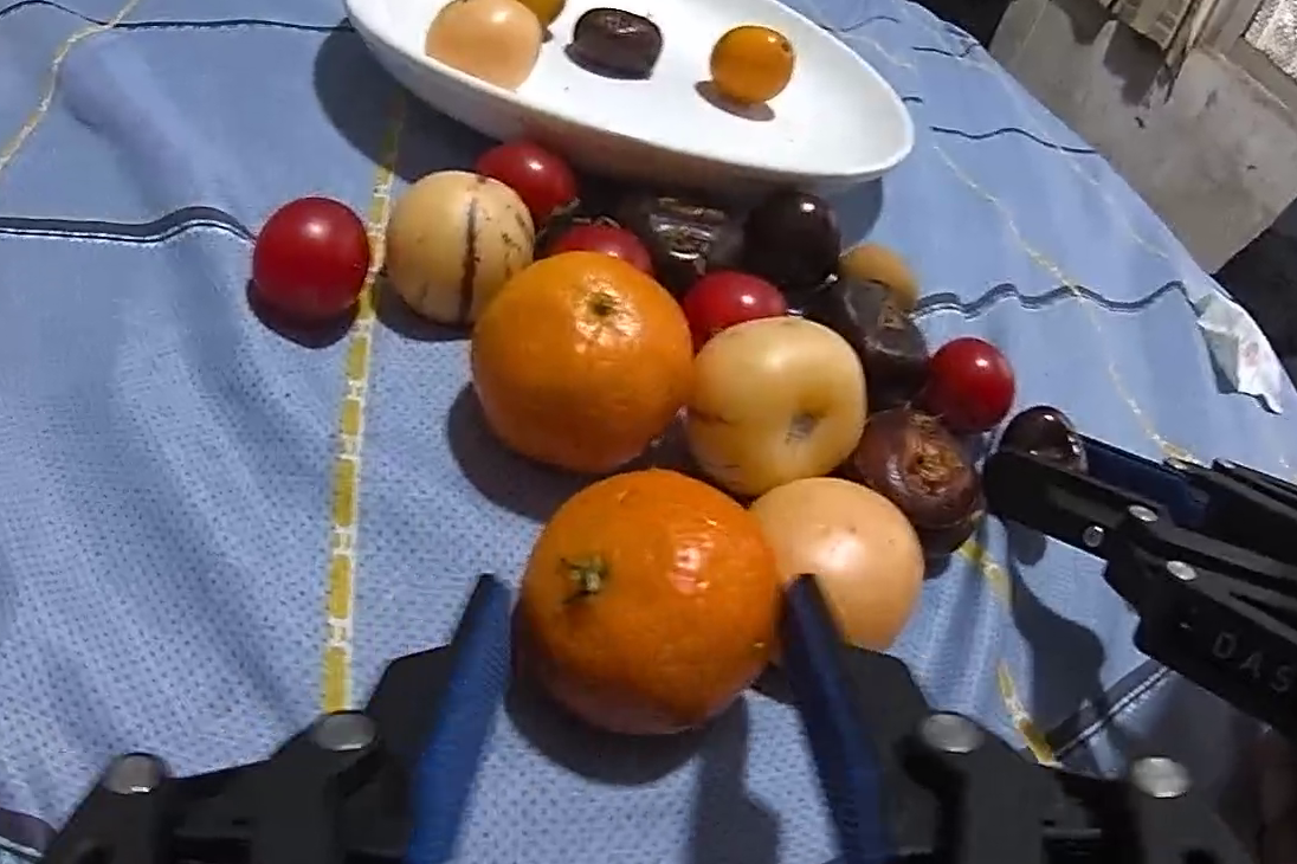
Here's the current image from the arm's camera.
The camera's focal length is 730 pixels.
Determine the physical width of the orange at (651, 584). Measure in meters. My estimate is 0.042 m.
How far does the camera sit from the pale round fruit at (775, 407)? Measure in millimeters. The pale round fruit at (775, 407) sits about 153 mm away.
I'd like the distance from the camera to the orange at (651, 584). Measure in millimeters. It's about 109 mm away.
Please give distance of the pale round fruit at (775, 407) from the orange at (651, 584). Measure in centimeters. Estimated: 5.8 cm.
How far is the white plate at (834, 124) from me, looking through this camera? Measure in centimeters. About 32.1 cm from the camera.
